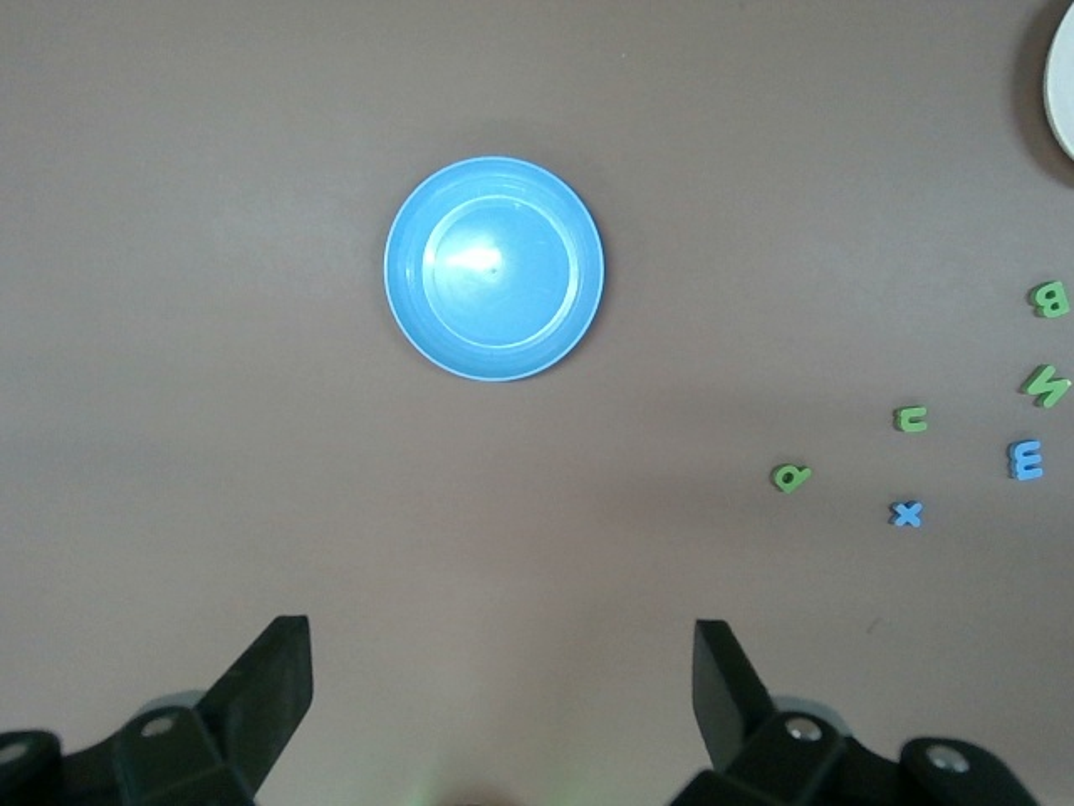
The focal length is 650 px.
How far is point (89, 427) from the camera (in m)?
0.647
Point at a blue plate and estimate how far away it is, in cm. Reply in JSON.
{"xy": [494, 259], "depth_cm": 60.3}
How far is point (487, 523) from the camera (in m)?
0.650
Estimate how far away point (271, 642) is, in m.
0.134
